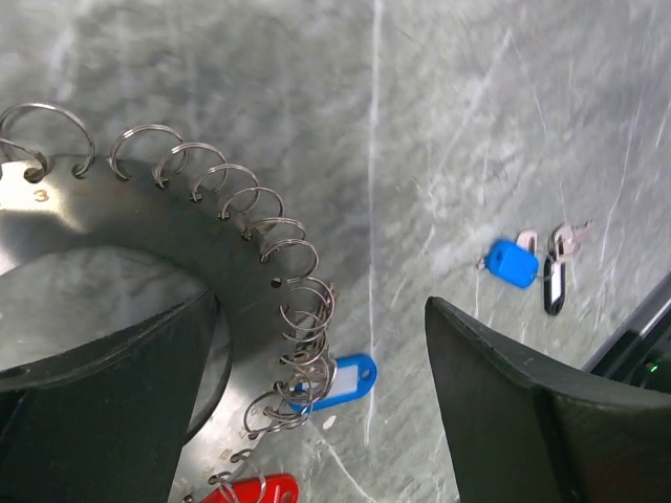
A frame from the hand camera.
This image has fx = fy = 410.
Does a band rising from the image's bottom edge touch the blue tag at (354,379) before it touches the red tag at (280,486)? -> no
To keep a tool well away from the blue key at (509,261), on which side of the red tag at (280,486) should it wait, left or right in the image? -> left
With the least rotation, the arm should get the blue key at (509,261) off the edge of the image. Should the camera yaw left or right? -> left
